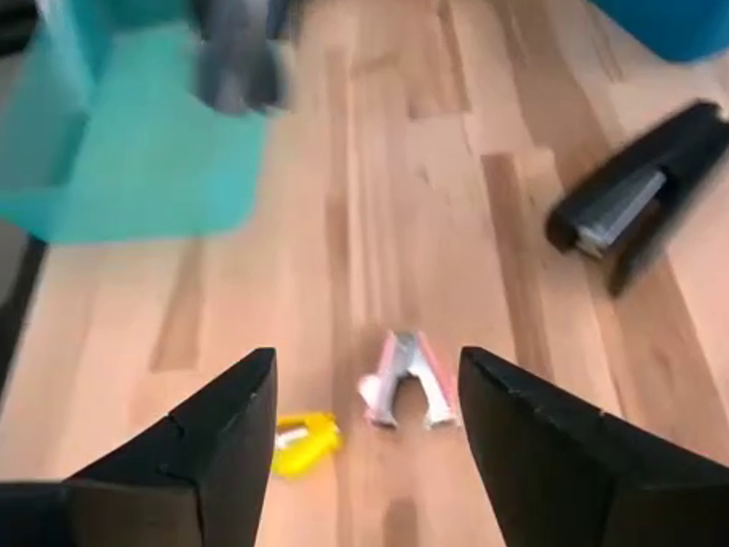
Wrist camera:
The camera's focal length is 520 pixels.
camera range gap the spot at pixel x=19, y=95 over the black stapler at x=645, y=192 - 8.2 centimeters
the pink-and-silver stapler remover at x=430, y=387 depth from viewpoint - 26.0 centimeters
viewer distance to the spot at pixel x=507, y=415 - 8.5 centimeters
